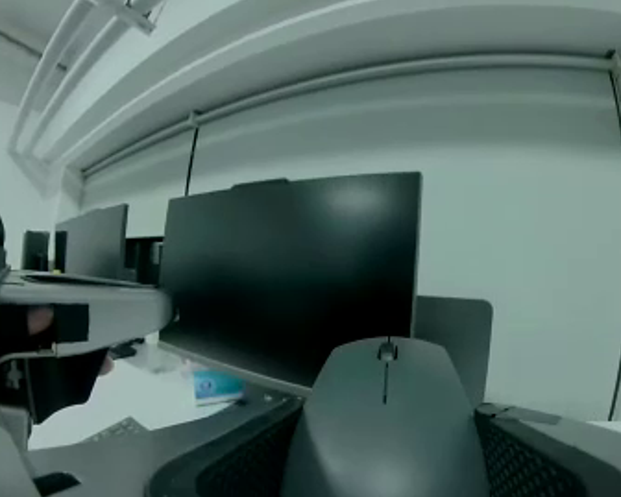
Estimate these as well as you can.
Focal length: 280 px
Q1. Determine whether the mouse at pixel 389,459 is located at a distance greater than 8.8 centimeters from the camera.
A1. nope

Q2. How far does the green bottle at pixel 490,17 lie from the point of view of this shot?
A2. I'd need a view that shows the green bottle, and this one doesn't.

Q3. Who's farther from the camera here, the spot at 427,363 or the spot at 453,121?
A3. The spot at 453,121 is the farther one.

